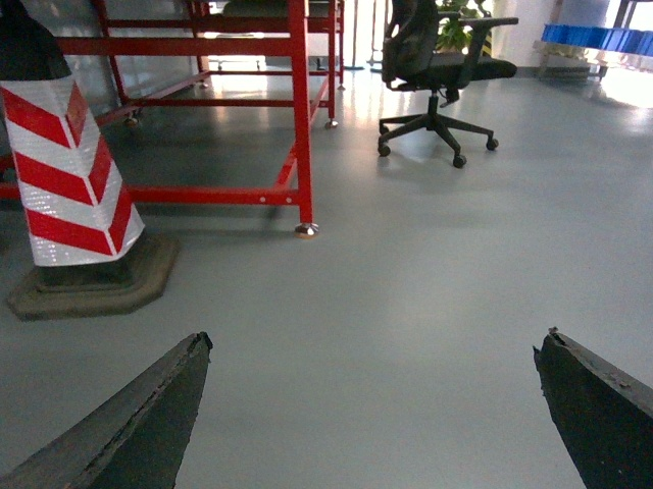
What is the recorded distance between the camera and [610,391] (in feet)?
0.247

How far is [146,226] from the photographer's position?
138.0cm

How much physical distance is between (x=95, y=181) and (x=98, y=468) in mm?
1053

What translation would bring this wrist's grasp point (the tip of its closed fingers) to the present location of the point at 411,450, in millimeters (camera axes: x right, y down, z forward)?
(128, 317, 607)

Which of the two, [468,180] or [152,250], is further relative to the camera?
[468,180]

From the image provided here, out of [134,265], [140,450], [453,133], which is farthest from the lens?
[453,133]

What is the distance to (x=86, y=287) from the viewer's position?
1024mm

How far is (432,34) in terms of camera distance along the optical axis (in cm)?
169.2

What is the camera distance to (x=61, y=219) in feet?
3.128

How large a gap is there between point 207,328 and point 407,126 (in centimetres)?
148.6

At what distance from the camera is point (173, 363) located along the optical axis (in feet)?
0.286

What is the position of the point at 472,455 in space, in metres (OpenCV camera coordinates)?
(0.240, 0.344, 0.698)

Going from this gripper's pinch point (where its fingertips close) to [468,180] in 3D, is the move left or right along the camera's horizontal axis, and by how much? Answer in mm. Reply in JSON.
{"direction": "right", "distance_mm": 572}

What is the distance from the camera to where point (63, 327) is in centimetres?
95.8

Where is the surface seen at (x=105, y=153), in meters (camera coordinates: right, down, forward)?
(-0.567, -0.255, 1.021)

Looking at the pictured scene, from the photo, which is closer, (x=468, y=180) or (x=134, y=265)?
(x=134, y=265)

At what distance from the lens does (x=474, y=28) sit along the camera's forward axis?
1.643 meters

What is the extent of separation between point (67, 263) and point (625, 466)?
115.6 cm

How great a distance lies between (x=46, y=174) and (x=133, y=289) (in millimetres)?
324

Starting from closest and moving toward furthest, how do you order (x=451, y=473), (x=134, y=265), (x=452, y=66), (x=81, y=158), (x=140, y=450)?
(x=140, y=450)
(x=451, y=473)
(x=81, y=158)
(x=134, y=265)
(x=452, y=66)

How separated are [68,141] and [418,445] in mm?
948

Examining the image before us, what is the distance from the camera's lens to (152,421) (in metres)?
0.078

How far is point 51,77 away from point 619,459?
1.083m

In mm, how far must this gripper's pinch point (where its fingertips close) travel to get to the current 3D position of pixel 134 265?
1109

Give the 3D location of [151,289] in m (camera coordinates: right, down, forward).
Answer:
(-0.458, 0.089, 1.038)

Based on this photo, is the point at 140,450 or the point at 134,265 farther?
the point at 134,265

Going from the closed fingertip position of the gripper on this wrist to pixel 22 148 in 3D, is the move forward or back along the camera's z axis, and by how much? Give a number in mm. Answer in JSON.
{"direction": "forward", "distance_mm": 784}
